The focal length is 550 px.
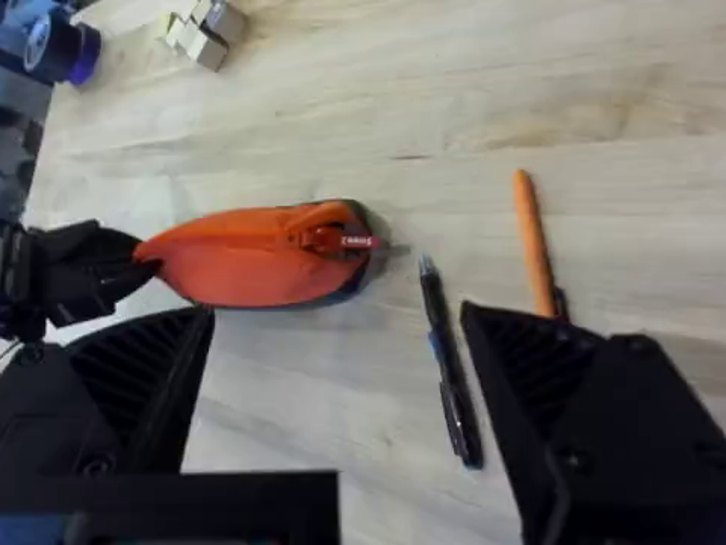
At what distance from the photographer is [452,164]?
40.4cm

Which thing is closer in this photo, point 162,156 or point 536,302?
point 536,302

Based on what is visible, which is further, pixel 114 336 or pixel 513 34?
pixel 513 34

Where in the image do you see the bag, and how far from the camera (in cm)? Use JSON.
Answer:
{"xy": [248, 258], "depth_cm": 41.4}

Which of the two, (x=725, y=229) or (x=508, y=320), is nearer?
(x=508, y=320)

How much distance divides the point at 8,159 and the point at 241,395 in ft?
10.06

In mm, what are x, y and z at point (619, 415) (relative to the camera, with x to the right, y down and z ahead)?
(54, 30, 120)

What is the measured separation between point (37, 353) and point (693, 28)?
36.3 centimetres

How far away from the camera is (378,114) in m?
0.46

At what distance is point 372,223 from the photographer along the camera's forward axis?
0.44 meters

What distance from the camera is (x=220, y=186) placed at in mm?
577

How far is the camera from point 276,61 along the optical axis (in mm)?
556

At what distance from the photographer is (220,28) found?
59.3 centimetres

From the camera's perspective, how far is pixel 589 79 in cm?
35.3

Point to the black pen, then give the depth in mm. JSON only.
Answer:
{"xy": [448, 364], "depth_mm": 368}

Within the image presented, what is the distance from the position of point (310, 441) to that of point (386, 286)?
13.9 cm

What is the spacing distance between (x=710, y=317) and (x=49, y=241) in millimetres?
495

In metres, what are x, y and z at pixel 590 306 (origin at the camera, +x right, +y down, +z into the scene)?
(0.131, 0.020, 0.327)

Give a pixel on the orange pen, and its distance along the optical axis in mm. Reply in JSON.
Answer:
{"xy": [533, 242], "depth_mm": 347}

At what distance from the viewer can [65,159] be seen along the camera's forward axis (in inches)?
33.63
